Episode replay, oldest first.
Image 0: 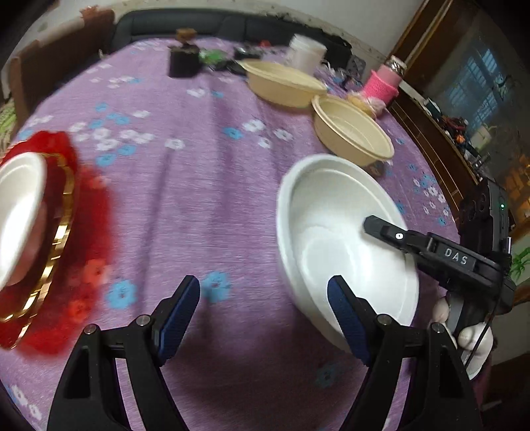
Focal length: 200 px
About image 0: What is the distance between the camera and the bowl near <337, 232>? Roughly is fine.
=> 19 cm
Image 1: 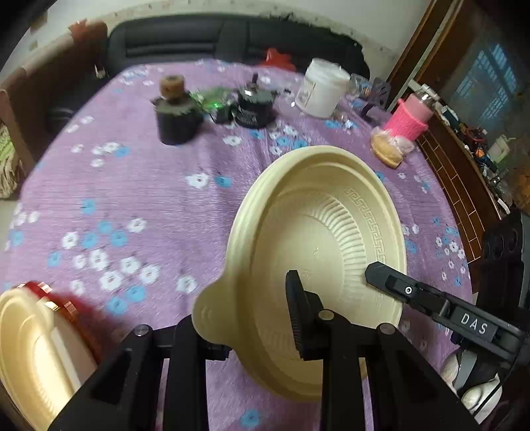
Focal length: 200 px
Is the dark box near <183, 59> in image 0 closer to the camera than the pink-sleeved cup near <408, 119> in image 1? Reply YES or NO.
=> YES
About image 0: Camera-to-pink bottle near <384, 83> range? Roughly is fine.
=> 35 cm
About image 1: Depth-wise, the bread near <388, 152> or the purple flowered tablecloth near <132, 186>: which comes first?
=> the purple flowered tablecloth
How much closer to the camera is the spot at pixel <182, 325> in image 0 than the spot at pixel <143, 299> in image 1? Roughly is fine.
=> 8 cm
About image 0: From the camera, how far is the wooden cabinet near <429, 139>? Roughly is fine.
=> 74 cm
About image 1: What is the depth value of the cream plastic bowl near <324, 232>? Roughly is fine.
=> 15 cm
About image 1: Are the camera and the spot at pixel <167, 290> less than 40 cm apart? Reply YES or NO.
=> YES
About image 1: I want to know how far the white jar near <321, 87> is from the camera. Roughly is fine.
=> 30 cm
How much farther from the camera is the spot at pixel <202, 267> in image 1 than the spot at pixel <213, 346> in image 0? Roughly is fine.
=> 7 cm
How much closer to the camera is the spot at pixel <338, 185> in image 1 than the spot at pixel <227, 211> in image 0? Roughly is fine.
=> 4 cm
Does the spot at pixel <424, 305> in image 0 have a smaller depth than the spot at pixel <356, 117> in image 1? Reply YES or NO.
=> YES
